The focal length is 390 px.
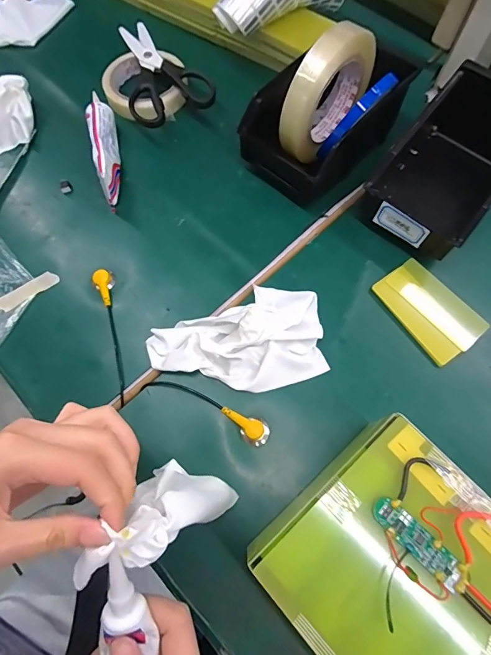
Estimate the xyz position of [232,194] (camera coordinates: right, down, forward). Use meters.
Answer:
(-0.014, -0.144, 0.427)

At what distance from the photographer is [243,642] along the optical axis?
28.9 cm

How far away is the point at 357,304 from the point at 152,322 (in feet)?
0.64

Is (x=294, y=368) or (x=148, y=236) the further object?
(x=148, y=236)

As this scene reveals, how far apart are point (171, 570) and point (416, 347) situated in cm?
28.1

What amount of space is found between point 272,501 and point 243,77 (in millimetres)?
503

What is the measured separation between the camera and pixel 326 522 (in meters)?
0.25

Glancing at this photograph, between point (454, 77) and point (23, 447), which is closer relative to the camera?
point (23, 447)

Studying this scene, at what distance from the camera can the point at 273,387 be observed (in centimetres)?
34.9

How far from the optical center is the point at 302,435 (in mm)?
340

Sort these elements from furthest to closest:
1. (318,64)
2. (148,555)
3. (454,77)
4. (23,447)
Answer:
(454,77) > (318,64) > (148,555) > (23,447)

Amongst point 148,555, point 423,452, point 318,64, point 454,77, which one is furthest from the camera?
point 454,77

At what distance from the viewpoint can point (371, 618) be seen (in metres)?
0.23

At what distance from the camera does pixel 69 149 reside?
19.08 inches

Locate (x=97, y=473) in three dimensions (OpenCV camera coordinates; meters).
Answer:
(-0.081, 0.080, 0.216)

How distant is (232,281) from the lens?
0.39 m

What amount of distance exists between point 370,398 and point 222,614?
20.5 centimetres

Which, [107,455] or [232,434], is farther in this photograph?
[232,434]

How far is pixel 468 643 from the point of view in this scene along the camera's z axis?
23.1 centimetres

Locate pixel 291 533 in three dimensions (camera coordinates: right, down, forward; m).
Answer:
(0.029, 0.131, 0.251)

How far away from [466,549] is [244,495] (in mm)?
158

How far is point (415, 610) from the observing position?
0.23 metres

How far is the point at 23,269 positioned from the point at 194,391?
219mm
